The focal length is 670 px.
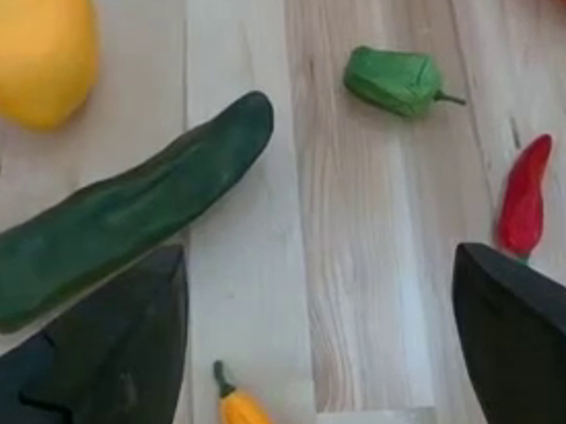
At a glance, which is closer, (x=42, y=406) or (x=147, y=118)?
(x=42, y=406)

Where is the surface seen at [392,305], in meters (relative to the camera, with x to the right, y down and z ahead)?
(0.041, 0.035, 0.259)

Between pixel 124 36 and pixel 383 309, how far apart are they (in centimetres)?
15.8

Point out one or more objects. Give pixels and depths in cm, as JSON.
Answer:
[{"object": "lemon", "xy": [27, 25], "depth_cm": 22.8}, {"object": "dark cucumber", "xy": [118, 208], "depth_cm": 23.2}]

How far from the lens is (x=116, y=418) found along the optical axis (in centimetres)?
7.2

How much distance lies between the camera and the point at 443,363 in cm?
25.4

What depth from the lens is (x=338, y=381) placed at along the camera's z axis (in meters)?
0.249

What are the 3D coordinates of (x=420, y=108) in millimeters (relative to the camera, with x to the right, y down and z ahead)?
(55, -42, 267)

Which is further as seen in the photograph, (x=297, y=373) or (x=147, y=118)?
(x=147, y=118)

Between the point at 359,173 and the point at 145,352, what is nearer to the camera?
the point at 145,352

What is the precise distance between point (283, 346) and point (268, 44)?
0.128 metres

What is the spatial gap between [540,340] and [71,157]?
22.2cm

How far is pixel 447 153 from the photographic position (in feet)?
0.914

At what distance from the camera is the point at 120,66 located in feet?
0.920

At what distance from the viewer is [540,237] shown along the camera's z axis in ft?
0.886

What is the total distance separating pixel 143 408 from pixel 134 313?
11 millimetres

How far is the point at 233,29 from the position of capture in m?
0.289

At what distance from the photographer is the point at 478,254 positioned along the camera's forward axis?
10.4cm
